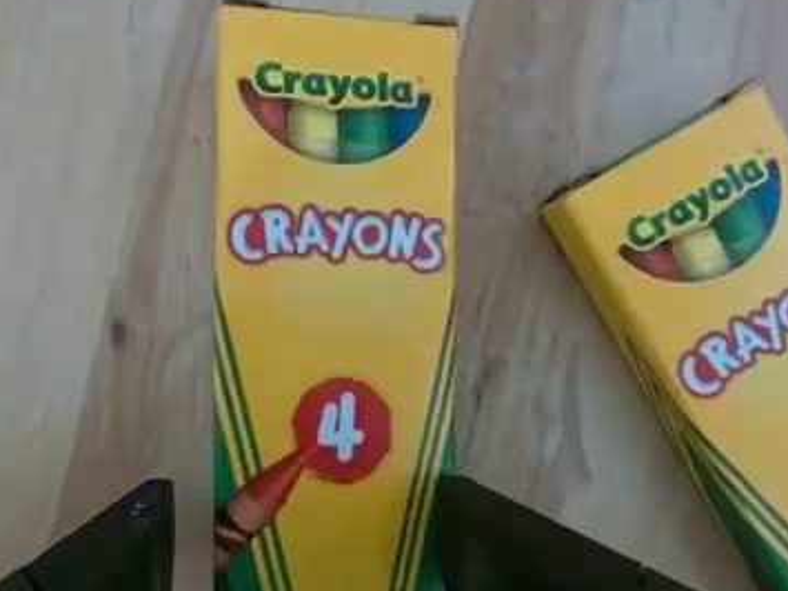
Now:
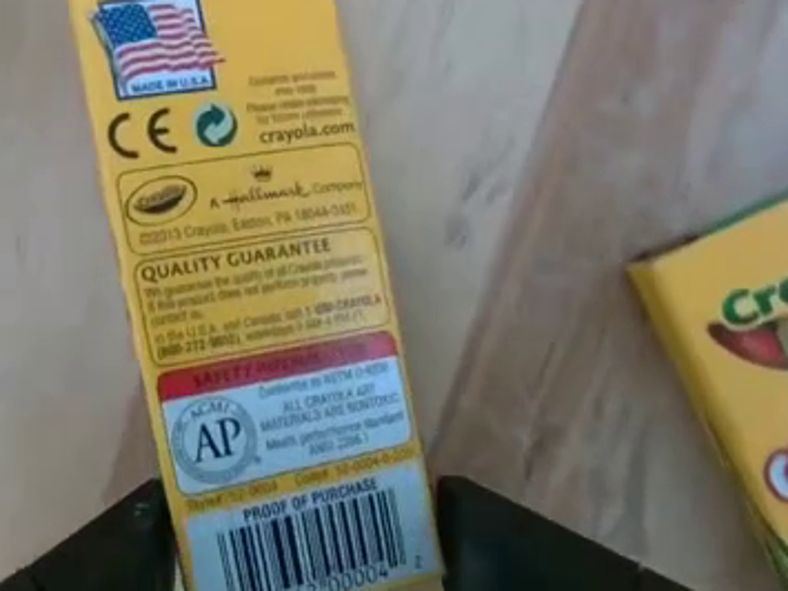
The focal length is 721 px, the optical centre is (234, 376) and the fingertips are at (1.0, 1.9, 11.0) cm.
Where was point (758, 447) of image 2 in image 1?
[671, 351]
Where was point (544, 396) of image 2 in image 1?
[485, 330]
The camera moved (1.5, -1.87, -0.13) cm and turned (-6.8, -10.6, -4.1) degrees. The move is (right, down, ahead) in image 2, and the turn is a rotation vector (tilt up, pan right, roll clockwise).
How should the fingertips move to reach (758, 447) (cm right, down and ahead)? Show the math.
Match in image 1: (671, 351)
Lens distortion: small
Corrected for the turn = (671, 351) rotated by (6.8, 10.6, 4.1) degrees = (889, 296)
Disparity in y = 296 − 447 = -151 px
Pixels from centre = 296 − 376 = -80 px
Depth = (focal length × move down − pixels from centre × move ahead) / disparity = (721 × (-1.87) − (-80) × (-0.13)) / (-151) = (-1348.27 − 10.4) / (-151) = -1358.67 / (-151) = 9.0 cm
Right of the camera = (x − centre x) × depth / focal length = (758 − 234) × 9.0 / 721 = 6.5 cm
Down from the camera = (y − centre y) × depth / focal length = (447 − 376) × 9.0 / 721 = 0.9 cm
From the fingertips = (right, down, depth) − fingertips = (6.5, 0.9, 9.0) − (1.0, 1.9, 11.0) = (5.5, -1.0, -2.0) cm
Between the fingers? no
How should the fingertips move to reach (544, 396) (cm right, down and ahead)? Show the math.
Match in image 1: (485, 330)
Lens distortion: small
Corrected for the turn = (485, 330) rotated by (6.8, 10.6, 4.1) degrees = (658, 260)
Disparity in y = 260 − 396 = -136 px
Pixels from centre = 260 − 376 = -116 px
Depth = (focal length × move down − pixels from centre × move ahead) / disparity = (721 × (-1.87) − (-116) × (-0.13)) / (-136) = (-1348.27 − 15.08) / (-136) = -1363.35 / (-136) = 10.0 cm
Right of the camera = (x − centre x) × depth / focal length = (544 − 234) × 10.0 / 721 = 4.3 cm
Down from the camera = (y − centre y) × depth / focal length = (396 − 376) × 10.0 / 721 = 0.3 cm
From the fingertips = (right, down, depth) − fingertips = (4.3, 0.3, 10.0) − (1.0, 1.9, 11.0) = (3.3, -1.6, -1.0) cm
Between the fingers? maybe
